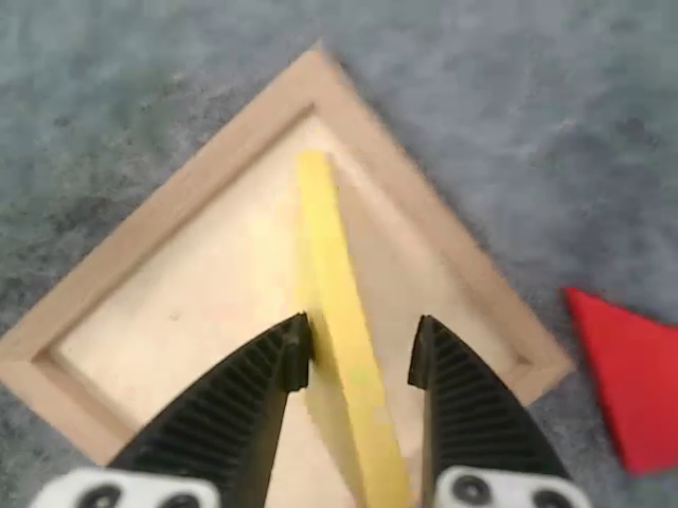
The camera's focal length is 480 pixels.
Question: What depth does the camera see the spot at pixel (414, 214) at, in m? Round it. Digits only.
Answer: 0.14

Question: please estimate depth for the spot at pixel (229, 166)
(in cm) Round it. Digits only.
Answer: 14

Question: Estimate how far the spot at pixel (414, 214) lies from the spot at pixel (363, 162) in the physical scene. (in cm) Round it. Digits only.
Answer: 2

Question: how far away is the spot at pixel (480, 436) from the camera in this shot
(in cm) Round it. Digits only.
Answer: 9

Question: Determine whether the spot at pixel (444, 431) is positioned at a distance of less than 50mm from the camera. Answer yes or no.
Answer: no

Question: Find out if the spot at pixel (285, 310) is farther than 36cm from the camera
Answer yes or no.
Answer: no

